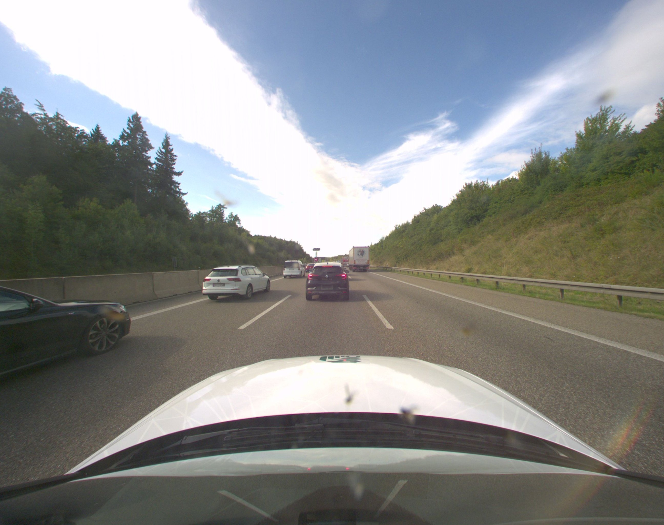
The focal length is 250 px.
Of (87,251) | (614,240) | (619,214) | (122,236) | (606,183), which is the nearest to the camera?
(614,240)

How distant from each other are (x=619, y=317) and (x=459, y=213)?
41.8m

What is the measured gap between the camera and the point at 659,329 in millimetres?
5285

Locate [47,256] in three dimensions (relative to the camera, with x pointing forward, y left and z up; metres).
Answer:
(26.88, 31.33, 0.44)

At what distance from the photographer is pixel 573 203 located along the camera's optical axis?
2126 cm

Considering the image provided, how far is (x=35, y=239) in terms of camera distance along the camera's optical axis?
24.6 meters

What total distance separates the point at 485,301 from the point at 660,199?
13.9m

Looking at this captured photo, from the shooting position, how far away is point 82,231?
32.9m

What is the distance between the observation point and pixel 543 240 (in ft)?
62.8

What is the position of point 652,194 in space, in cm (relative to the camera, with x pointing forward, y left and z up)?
(1542, -1961, 405)

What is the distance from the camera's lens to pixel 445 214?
174 ft

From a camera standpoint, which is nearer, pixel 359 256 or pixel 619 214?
pixel 619 214

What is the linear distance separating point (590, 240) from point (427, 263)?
22317 mm

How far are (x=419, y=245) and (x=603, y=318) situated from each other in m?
42.3

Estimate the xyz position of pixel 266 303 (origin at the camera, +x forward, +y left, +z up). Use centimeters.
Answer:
(957, 272, -161)

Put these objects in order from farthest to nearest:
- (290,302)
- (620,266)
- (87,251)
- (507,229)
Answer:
(87,251) → (507,229) → (620,266) → (290,302)

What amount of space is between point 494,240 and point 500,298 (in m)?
19.2

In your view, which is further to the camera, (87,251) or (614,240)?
(87,251)

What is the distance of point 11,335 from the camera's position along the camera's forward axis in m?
3.13

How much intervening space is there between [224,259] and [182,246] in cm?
1645

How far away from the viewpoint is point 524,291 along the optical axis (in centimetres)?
1185

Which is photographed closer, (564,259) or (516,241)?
(564,259)

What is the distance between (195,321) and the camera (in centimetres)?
663
